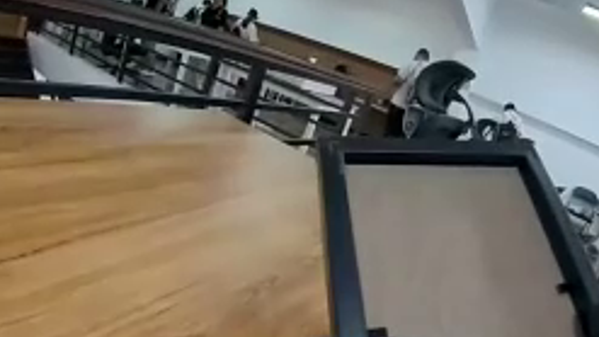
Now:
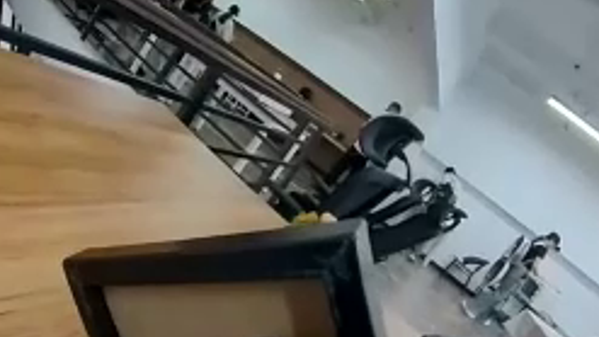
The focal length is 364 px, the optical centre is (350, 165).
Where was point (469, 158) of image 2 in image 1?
[519, 89]
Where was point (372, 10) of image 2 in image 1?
out of view
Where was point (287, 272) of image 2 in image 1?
moved
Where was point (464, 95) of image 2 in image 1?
[498, 27]
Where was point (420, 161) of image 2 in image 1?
[474, 102]
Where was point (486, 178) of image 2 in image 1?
[541, 104]
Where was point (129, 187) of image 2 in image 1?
[229, 185]
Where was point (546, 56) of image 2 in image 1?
out of view
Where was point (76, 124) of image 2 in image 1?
[162, 146]
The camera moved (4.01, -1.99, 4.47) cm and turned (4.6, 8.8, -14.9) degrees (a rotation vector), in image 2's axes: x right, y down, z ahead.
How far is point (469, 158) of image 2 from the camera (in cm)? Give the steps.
Same point in image 1: (519, 89)
Lens distortion: too large to triangulate
Depth ≈ 530.9 cm
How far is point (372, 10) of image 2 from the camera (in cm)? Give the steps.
Same point in image 1: out of view, so can't triangulate
Depth ≈ 535.7 cm
